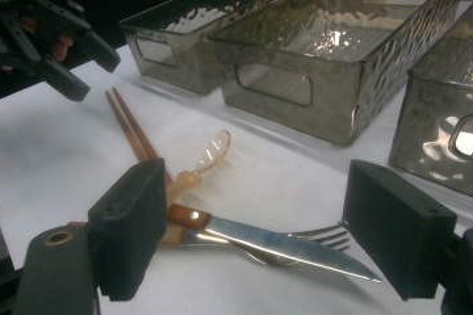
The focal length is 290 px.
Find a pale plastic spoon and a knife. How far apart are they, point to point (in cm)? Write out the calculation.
Pale plastic spoon: pixel (188, 177), depth: about 21.7 cm
Knife: pixel (300, 250), depth: about 17.2 cm
Offset across the image: about 8.4 cm
Depth offset = 21.7 - 17.2 = 4.5 cm
Total distance = sqrt(offset across the image^2 + depth offset^2) = sqrt(8.4^2 + 4.5^2) = 9.5 cm
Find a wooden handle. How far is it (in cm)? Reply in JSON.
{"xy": [185, 217], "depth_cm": 20.0}
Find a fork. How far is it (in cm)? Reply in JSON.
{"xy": [180, 236], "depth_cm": 19.1}
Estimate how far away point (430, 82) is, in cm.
16.1
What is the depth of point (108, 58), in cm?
30.4
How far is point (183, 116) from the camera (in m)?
0.325
